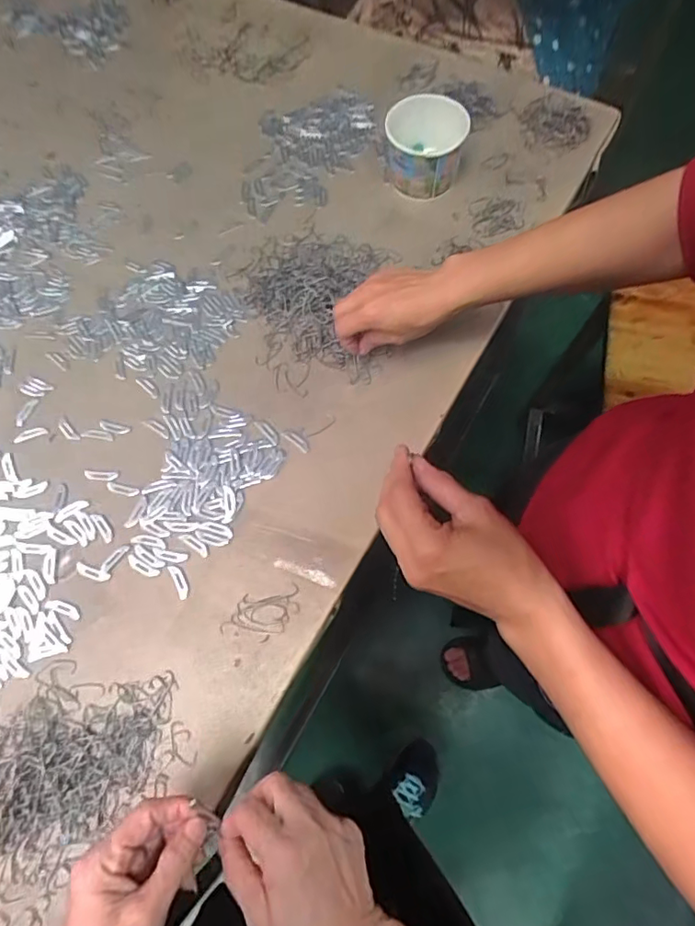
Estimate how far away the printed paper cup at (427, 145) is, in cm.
64.6
